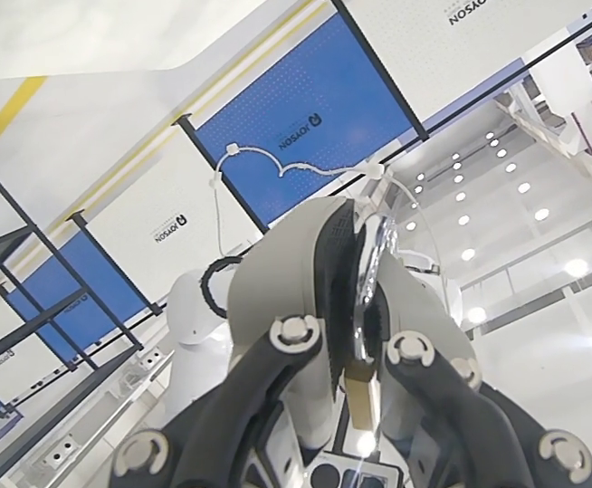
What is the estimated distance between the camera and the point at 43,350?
531.2 cm

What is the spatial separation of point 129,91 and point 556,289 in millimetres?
8631

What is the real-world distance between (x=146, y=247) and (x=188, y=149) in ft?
3.961

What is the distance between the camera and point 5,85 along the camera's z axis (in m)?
1.723

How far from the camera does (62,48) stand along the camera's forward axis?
1.242 ft

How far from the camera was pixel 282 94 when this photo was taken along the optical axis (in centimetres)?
323.1

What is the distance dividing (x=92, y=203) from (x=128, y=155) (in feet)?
2.932

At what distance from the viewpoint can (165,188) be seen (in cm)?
400.0

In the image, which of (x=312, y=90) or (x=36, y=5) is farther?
(x=312, y=90)

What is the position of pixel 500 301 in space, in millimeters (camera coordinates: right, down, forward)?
(4356, 1230, 8761)

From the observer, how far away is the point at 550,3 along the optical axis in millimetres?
2420

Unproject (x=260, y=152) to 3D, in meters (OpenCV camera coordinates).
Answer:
(-0.275, -0.720, 3.487)

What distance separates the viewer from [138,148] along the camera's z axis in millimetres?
3689

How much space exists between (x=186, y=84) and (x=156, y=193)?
4.335 ft

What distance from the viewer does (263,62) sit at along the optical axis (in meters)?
3.172

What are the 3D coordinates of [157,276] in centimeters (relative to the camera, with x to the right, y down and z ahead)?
(-137.2, 32.5, 454.9)

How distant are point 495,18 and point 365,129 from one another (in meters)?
1.122

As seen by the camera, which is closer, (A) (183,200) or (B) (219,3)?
(B) (219,3)

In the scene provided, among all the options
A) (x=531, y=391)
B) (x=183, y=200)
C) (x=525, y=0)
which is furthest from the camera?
(x=531, y=391)

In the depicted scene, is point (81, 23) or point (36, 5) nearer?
point (36, 5)

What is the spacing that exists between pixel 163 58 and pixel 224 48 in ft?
8.386

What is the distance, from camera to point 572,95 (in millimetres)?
6971

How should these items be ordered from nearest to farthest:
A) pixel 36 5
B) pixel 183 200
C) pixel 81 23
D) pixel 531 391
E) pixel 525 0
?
1. pixel 36 5
2. pixel 81 23
3. pixel 525 0
4. pixel 183 200
5. pixel 531 391
